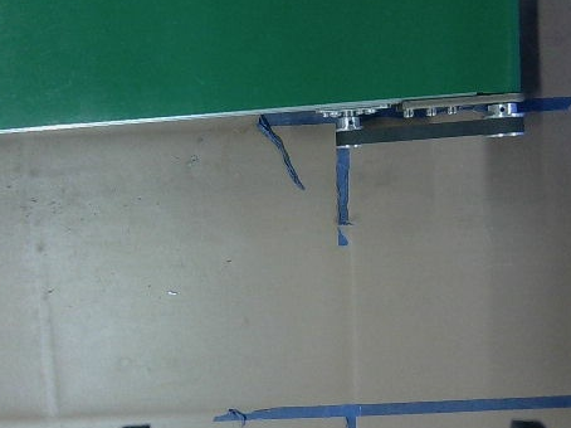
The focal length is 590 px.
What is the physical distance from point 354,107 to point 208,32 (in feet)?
0.348

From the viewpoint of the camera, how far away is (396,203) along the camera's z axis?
1.507ft

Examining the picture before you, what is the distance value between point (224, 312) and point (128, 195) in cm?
12.0

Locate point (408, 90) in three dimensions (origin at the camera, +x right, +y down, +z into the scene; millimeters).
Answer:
(79, -80, 381)

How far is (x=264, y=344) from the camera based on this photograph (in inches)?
18.66

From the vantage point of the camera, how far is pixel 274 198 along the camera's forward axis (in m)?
0.461

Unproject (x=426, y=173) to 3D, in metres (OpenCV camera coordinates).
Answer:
(0.110, -0.032, 0.456)

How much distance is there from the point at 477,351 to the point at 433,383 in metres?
0.044

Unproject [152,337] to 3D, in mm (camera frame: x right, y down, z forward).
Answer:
(-108, 101, 475)

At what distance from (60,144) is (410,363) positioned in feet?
1.079

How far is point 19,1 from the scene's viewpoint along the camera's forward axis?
0.381 meters

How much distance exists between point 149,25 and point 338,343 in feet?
0.910

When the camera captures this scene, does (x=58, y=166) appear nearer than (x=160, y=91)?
No

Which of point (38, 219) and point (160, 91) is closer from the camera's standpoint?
point (160, 91)

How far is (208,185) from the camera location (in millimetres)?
461

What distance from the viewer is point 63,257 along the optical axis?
0.469m

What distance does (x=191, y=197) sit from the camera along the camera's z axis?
462mm

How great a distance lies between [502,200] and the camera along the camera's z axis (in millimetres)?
458

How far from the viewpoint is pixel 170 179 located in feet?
1.511

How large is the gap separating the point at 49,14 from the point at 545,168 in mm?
374

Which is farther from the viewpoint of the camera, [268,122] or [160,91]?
[268,122]
